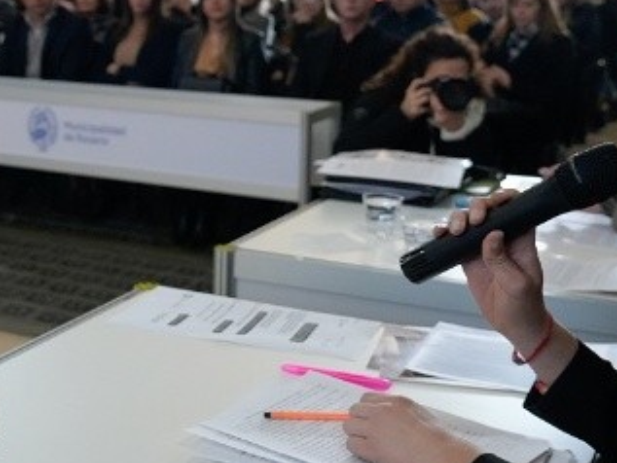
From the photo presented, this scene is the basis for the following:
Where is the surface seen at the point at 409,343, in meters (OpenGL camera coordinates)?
(0.16, -0.18, -2.07)

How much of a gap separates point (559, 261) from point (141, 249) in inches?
130

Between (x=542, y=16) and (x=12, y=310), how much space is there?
11.2 feet

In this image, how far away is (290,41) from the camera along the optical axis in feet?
22.0

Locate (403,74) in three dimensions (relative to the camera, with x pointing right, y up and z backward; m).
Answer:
(0.32, 0.53, -4.28)

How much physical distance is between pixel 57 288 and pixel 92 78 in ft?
6.05

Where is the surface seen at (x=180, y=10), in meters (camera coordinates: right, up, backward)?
(-0.72, 1.25, -7.02)

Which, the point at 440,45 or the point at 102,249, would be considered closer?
the point at 440,45

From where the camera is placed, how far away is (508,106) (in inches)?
232

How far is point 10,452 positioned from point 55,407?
0.54 feet

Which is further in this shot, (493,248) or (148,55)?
(148,55)

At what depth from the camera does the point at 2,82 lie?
18.8 feet

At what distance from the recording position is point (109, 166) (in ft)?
17.2

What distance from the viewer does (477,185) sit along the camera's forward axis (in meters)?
3.48

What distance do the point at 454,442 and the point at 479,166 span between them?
2563 millimetres

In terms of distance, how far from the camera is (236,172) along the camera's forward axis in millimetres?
4976

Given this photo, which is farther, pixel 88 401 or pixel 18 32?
pixel 18 32

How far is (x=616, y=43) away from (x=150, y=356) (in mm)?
9341

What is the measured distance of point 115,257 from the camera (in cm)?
553

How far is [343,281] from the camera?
2.61m

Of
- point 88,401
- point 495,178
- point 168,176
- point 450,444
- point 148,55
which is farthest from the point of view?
point 148,55

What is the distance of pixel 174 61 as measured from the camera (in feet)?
20.4

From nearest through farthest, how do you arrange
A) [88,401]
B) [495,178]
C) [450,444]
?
[450,444], [88,401], [495,178]
